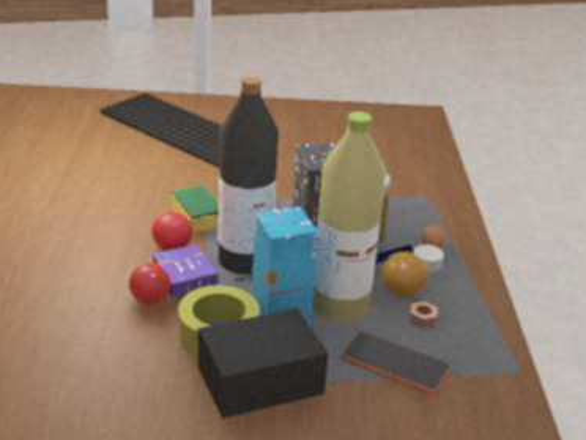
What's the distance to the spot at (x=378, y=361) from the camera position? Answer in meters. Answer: about 1.21 metres
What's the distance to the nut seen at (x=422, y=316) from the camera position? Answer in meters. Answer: about 1.29 metres
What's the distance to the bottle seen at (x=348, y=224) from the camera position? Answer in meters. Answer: about 1.21 metres
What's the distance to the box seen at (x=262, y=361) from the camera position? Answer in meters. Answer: about 1.10 metres
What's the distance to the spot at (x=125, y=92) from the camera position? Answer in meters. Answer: about 1.98 metres
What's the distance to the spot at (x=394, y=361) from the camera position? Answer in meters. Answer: about 1.21 metres
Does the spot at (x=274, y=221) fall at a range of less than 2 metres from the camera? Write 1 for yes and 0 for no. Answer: 1
